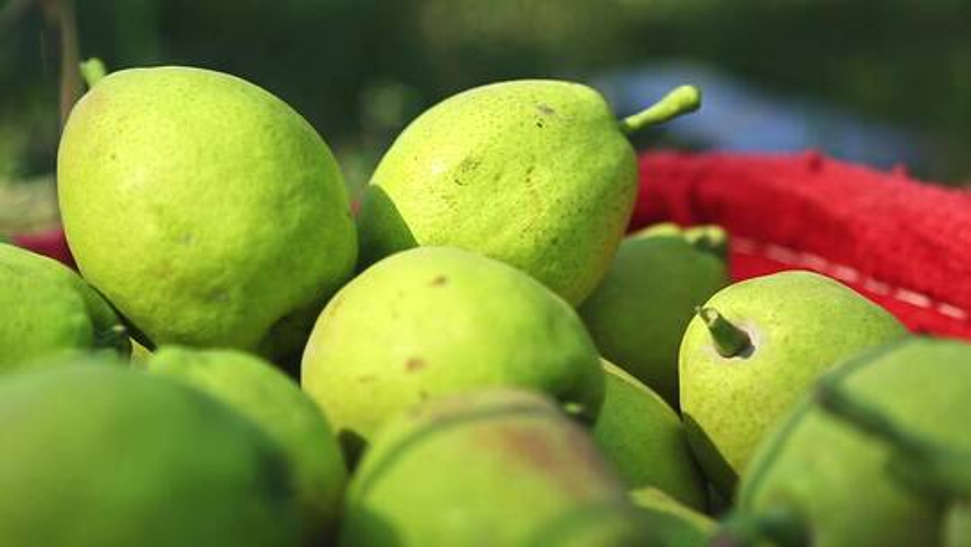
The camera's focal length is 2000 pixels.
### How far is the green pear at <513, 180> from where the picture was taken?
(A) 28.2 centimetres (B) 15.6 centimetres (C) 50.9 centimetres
C

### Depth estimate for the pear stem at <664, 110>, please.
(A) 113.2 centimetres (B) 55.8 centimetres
B

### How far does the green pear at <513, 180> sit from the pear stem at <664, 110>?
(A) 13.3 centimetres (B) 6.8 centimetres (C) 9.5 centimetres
B

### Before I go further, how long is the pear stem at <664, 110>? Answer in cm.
2.4 centimetres.

